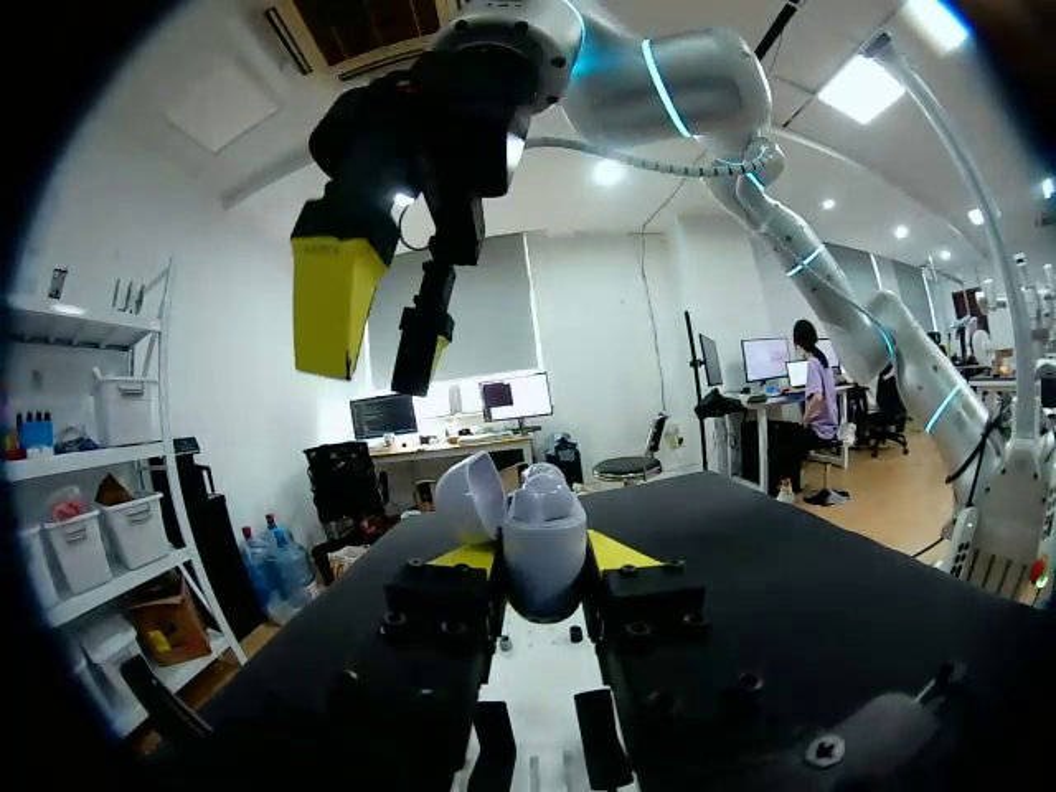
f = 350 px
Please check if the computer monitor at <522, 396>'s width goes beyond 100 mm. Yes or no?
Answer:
yes
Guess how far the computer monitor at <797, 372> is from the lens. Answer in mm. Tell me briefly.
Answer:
Around 2345 mm.
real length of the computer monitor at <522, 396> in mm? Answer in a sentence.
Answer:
I make the computer monitor at <522, 396> about 542 mm.
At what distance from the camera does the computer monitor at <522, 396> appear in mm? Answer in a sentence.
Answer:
That's 2762 mm.
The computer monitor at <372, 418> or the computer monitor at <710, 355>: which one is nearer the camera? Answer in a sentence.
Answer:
It looks like the computer monitor at <710, 355> is nearer.
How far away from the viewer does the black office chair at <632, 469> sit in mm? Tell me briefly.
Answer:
1688 mm or so.
